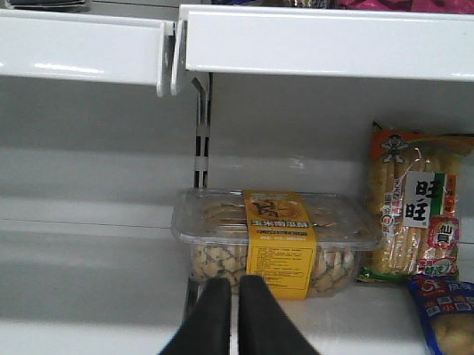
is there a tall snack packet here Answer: yes
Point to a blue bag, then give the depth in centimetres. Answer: <468, 342>, 41.2 centimetres
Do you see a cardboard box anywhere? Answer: no
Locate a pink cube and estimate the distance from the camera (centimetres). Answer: I don't see a pink cube.
